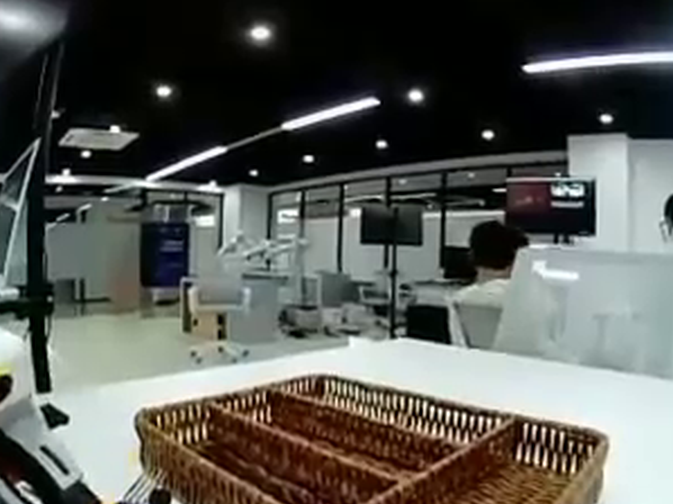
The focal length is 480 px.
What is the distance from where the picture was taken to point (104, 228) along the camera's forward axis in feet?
17.736

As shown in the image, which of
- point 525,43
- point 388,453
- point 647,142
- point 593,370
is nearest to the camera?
point 388,453

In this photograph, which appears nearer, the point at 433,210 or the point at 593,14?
the point at 593,14

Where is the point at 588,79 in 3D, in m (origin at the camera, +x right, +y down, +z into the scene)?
(2.265, -1.685, 3.766)

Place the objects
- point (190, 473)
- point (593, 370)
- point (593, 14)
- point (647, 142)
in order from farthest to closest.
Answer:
point (647, 142), point (593, 14), point (593, 370), point (190, 473)

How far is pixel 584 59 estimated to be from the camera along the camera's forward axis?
3306 millimetres

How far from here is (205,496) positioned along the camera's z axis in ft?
0.966

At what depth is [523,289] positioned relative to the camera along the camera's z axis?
111.7 cm

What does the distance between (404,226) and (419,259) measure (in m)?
1.560

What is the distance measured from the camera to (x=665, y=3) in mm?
2291

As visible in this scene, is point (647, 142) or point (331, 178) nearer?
point (647, 142)

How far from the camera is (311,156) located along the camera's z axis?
6.029 meters

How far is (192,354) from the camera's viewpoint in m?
3.920

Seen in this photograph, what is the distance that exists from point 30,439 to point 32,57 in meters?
0.658

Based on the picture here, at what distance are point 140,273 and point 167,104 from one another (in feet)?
6.851

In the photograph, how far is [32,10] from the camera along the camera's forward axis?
101.07 inches

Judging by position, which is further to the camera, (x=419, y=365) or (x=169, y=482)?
(x=419, y=365)

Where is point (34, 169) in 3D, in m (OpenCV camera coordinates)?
(-0.506, -0.161, 0.685)

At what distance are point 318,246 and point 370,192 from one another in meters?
0.945

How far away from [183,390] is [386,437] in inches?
14.58

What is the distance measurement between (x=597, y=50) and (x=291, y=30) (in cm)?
244.2

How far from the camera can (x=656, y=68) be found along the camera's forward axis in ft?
10.572

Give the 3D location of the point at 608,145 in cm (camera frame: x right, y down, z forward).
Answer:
(295.9, -130.1, 458.1)
